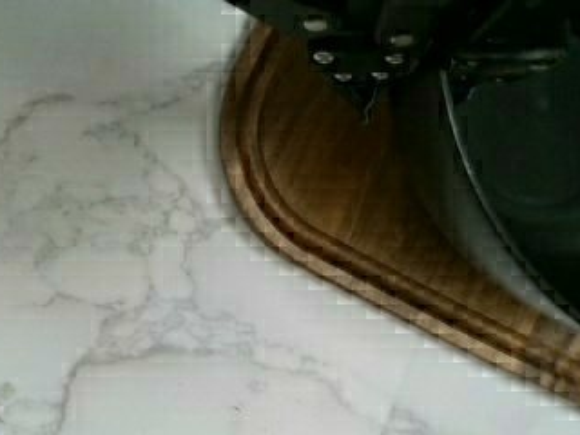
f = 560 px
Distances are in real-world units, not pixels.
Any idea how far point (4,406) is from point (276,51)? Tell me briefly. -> Looks like 17.1 centimeters.
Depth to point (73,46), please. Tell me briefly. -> Depth: 22.0 centimeters.
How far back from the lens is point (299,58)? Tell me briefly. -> Point (299,58) sits about 21.6 centimeters away.
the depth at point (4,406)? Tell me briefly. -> Looks like 21.3 centimeters.
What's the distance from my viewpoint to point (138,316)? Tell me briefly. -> Point (138,316) sits about 22.1 centimeters away.
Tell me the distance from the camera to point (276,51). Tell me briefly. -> Roughly 21.6 centimeters from the viewpoint.
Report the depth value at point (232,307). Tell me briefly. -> Depth: 22.5 centimeters.
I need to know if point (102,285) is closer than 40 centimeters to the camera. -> yes
